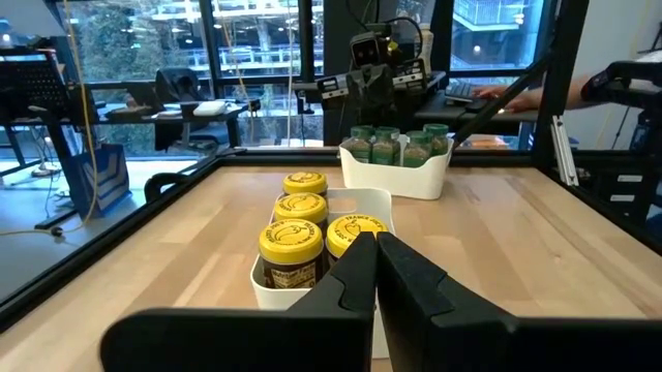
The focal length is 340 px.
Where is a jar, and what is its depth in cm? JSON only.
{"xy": [291, 238], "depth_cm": 25.6}
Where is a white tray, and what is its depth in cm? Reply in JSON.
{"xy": [412, 182], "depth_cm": 57.8}
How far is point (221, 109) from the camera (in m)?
2.064
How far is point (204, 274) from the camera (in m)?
0.403
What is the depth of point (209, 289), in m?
0.376
